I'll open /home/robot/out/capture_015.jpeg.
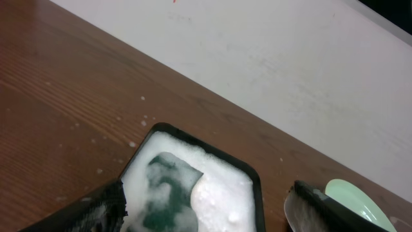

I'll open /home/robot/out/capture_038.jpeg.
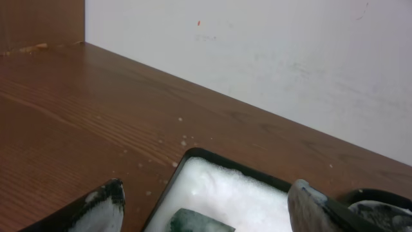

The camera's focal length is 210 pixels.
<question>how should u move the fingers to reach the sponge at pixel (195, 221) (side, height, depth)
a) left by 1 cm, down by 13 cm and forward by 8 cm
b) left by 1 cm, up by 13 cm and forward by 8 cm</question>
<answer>a) left by 1 cm, down by 13 cm and forward by 8 cm</answer>
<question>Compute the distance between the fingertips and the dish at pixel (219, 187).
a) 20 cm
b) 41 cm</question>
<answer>a) 20 cm</answer>
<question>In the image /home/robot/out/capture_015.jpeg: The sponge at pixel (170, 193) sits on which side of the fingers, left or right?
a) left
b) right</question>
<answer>a) left</answer>
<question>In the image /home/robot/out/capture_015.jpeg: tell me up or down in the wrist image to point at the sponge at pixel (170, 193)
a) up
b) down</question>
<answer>b) down</answer>
